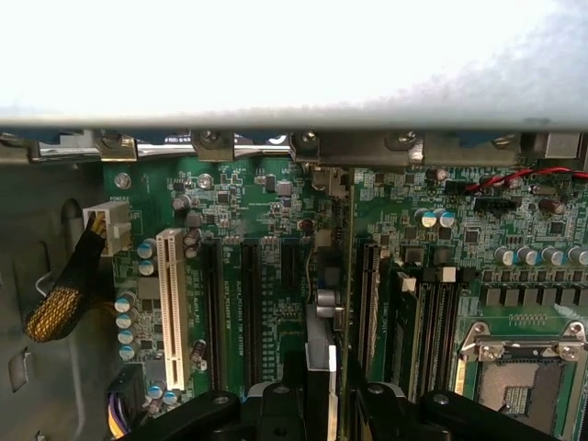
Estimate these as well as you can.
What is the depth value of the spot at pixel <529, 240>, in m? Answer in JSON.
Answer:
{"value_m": 0.194}
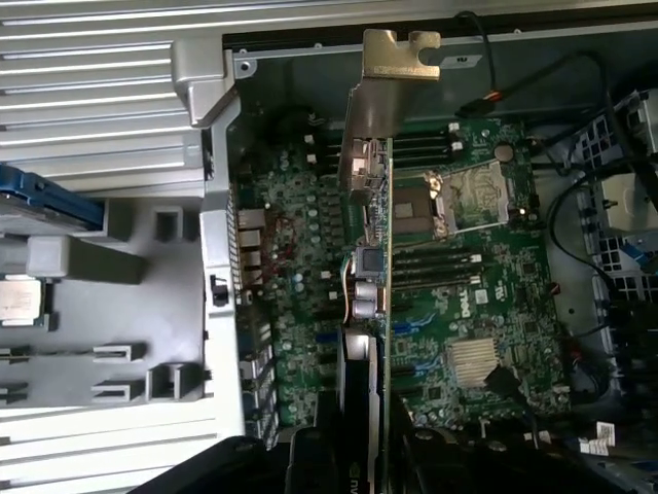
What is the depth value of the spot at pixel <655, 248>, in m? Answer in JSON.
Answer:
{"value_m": 0.353}
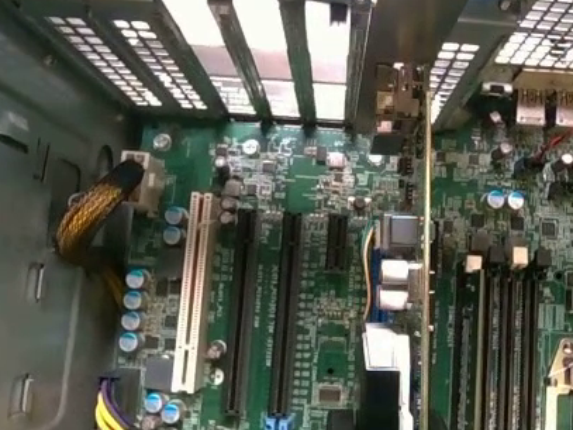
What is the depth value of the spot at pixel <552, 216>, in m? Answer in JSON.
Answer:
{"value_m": 0.247}
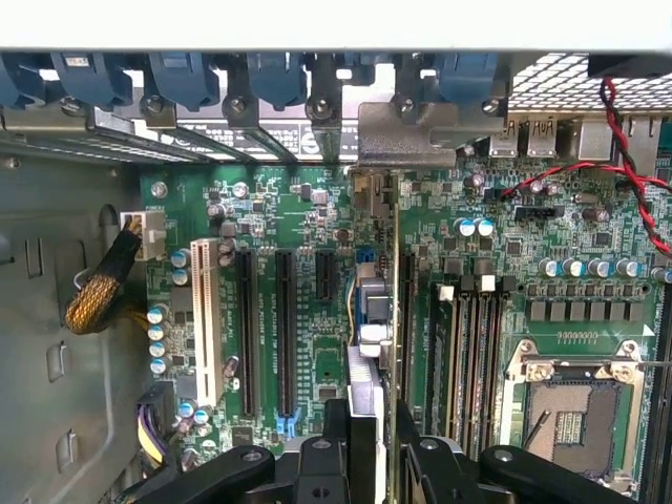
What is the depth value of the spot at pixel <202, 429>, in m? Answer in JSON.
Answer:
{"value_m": 0.227}
